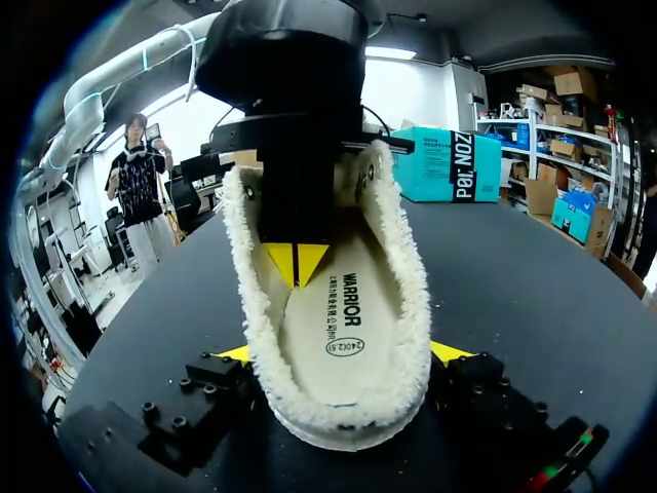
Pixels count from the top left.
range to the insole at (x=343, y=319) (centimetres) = 10.7
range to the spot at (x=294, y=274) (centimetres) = 14.0
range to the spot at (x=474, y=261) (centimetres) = 18.8
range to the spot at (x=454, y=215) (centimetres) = 31.5
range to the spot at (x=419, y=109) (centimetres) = 252.7
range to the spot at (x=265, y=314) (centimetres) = 7.9
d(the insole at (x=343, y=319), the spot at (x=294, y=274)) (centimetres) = 5.1
